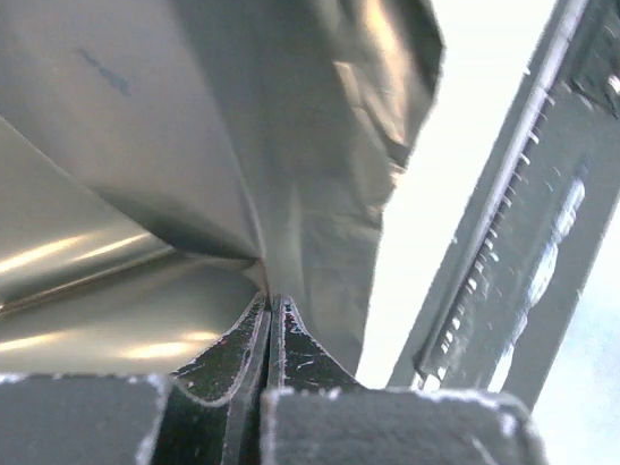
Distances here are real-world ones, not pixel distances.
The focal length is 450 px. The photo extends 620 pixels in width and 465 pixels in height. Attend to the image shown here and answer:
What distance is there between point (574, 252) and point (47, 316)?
45.6 cm

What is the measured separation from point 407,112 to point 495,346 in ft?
0.75

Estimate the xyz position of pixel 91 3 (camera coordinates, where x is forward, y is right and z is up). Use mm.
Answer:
(293, -146, 152)

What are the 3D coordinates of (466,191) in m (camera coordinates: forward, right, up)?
(0.393, 0.136, 0.036)

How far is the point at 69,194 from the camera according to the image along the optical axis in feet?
0.99

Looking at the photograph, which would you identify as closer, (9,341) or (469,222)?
(9,341)

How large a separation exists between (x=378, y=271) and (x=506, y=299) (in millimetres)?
133

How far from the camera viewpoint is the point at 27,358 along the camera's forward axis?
0.943 ft

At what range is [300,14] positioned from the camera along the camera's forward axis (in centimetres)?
33.7

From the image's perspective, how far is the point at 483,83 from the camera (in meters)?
0.39

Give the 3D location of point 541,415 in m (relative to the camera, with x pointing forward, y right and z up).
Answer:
(0.436, 0.229, -0.181)

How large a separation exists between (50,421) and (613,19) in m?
0.53

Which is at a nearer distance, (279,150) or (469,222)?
(279,150)

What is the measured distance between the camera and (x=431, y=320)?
1.290 feet

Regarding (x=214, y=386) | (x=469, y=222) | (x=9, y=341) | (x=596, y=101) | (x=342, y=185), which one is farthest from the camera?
(x=596, y=101)

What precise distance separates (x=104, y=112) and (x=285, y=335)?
0.26 meters

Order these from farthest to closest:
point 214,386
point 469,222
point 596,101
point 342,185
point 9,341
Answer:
point 596,101, point 469,222, point 342,185, point 9,341, point 214,386

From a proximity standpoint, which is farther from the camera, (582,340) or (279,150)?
(582,340)

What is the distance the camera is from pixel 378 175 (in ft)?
1.20

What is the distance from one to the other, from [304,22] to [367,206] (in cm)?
14.9

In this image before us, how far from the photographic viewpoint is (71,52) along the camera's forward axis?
0.964 feet

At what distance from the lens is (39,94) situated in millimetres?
291

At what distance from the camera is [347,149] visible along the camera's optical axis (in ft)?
1.16
